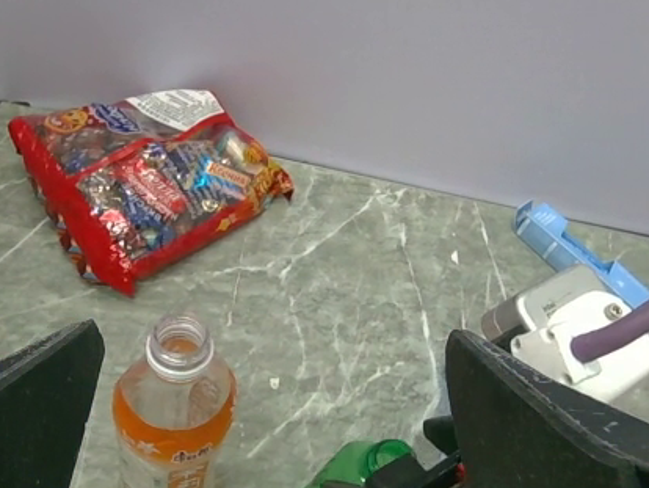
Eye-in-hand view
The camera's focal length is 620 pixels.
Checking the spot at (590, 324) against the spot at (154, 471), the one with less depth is the spot at (590, 324).
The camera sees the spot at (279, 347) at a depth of 53.7 cm.
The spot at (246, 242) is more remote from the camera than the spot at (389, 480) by 38.2 cm.
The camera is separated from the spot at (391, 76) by 61.9 cm.
